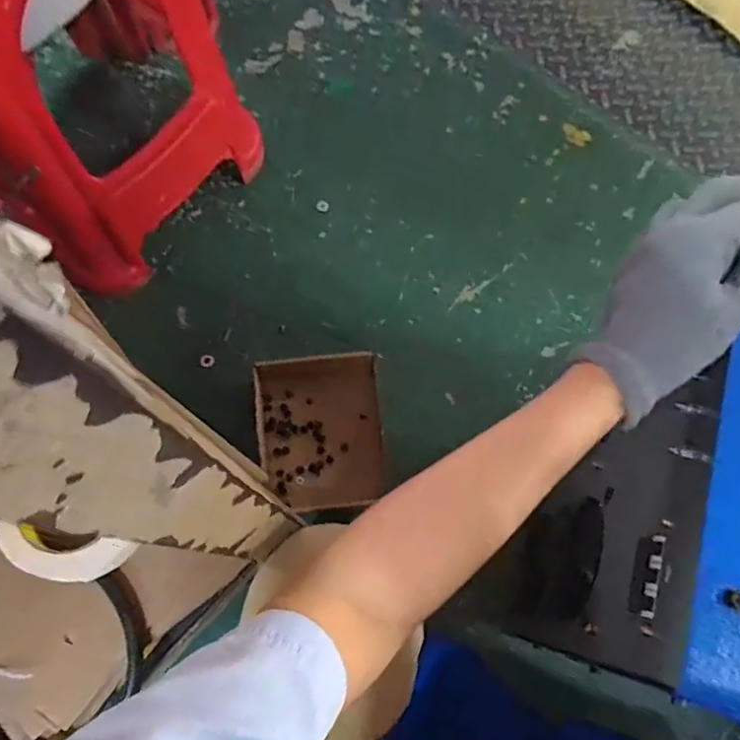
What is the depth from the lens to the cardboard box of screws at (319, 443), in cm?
83.6
